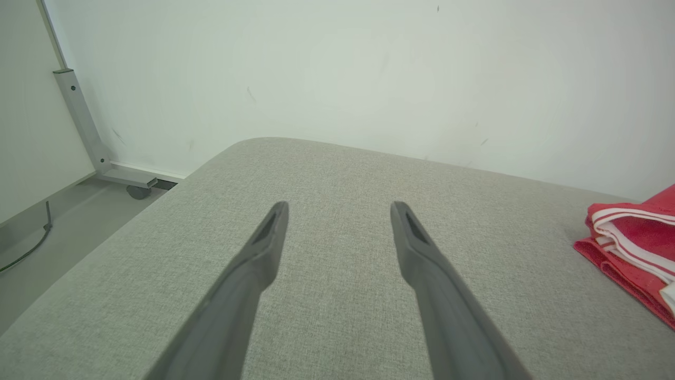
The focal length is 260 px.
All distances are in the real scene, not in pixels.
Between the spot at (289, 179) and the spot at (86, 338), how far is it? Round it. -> 0.24 meters
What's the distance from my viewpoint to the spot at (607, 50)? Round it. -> 0.46 meters
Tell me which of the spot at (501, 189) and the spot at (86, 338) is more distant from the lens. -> the spot at (501, 189)
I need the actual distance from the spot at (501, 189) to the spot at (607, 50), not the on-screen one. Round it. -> 0.40 meters
